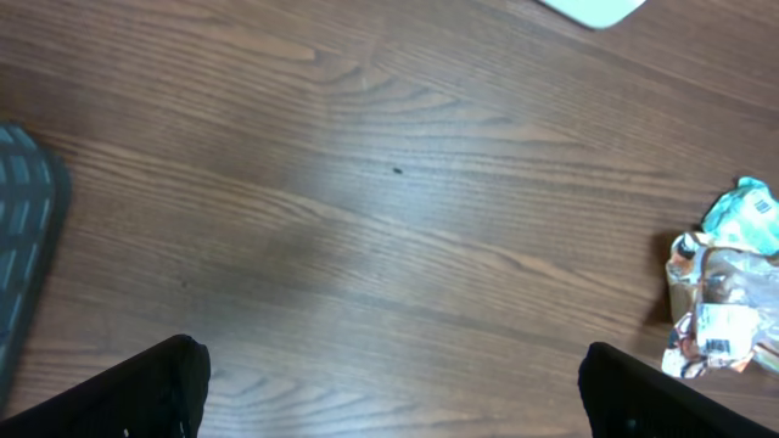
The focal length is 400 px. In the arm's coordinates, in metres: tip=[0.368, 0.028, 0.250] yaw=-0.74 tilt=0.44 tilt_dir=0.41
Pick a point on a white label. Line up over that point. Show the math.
White label: pixel (726, 321)
Going straight down, the gripper lands at: (333, 242)
Gap right in the image ≈ 0.351 m
Gap up in the image ≈ -0.070 m
Image right, in the arm's axes = (cos(yaw), sin(yaw)) = (cos(-0.74), sin(-0.74)) = (0.738, -0.674)
Image up, in the arm's axes = (-sin(yaw), cos(yaw)) = (0.674, 0.738)
Move = gap right · image right + gap up · image up = 0.351 · (0.738, -0.674) + (-0.070) · (0.674, 0.738) = (0.212, -0.288) m
Target = tip + move = (0.368, 0.028) + (0.212, -0.288) = (0.580, -0.260) m
Length of the move = √(0.212² + (-0.288)²) = 0.358 m
Lined up already (within 0.02 m)? 0.358 ≥ 0.02, so no
